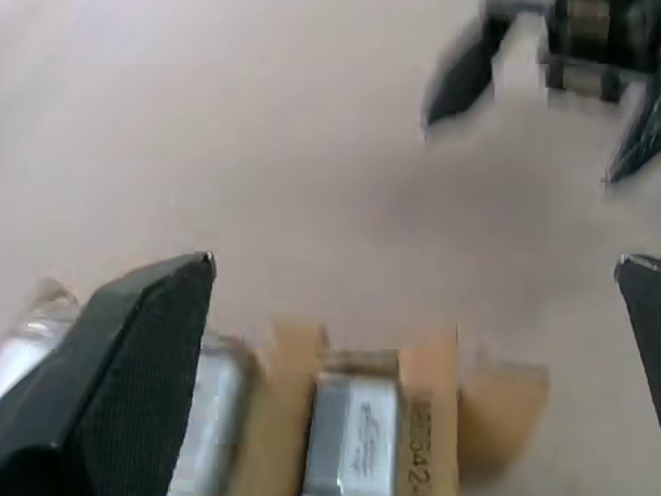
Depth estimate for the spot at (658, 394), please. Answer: 3.4 inches.
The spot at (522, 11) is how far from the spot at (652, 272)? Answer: 7.6 inches.
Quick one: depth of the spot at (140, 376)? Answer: 2.9 inches.
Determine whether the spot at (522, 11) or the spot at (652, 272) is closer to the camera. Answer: The spot at (652, 272).
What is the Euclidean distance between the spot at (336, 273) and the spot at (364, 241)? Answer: 0.9 inches.
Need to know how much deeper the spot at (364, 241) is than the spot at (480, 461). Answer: 2.8 inches.
